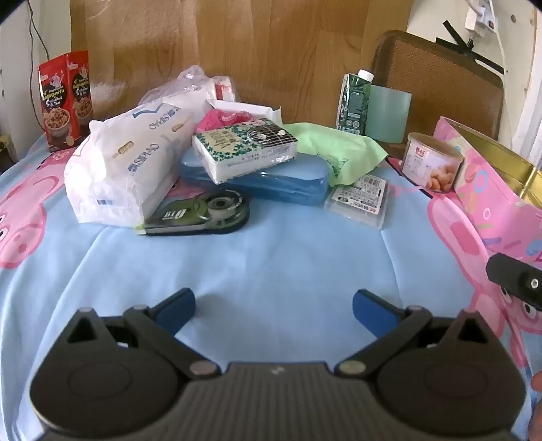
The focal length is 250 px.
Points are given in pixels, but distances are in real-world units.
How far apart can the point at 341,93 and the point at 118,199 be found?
40.6 cm

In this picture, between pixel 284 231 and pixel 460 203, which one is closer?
pixel 284 231

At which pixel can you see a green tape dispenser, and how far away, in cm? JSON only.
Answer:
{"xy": [203, 214], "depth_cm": 19.9}

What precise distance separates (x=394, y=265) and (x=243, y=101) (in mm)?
439

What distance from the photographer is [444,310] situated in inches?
6.08

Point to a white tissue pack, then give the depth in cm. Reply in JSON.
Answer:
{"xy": [125, 166], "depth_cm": 17.3}

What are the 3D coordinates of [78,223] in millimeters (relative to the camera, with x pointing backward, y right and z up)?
(-193, -196, 10)

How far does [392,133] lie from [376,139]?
34mm

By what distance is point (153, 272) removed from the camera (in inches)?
6.46

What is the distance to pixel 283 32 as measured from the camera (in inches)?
14.45

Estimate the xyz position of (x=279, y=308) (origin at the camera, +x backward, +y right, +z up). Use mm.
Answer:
(-154, 1, -46)

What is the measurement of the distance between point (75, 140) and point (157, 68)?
0.750 ft

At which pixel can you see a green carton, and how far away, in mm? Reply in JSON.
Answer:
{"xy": [356, 100], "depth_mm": 389}

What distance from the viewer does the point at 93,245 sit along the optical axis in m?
0.175

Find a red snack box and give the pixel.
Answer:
(66,98)

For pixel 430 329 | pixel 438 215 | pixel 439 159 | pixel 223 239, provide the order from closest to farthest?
pixel 430 329
pixel 223 239
pixel 438 215
pixel 439 159

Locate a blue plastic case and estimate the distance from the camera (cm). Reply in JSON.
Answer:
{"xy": [271, 180], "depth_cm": 21.6}

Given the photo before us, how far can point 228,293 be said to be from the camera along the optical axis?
0.159m

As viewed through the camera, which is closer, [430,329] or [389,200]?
[430,329]

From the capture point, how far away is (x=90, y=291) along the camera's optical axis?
14.3 cm

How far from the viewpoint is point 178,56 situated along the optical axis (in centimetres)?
39.9

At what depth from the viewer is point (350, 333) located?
14.2cm

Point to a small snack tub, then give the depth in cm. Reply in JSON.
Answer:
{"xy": [432, 163], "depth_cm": 27.4}
